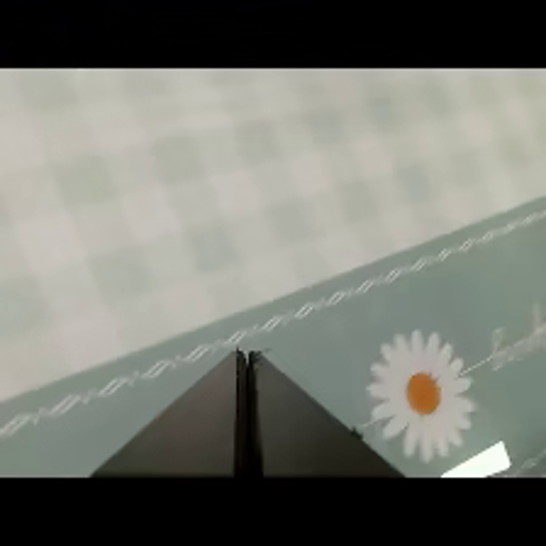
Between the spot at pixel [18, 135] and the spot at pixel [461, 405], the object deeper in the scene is the spot at pixel [461, 405].
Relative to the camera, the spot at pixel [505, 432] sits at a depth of 0.551m.
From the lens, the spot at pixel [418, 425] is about 0.509m away.
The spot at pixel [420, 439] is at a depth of 0.508m.
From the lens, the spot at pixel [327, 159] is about 0.511m away.
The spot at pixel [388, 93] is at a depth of 0.552m.
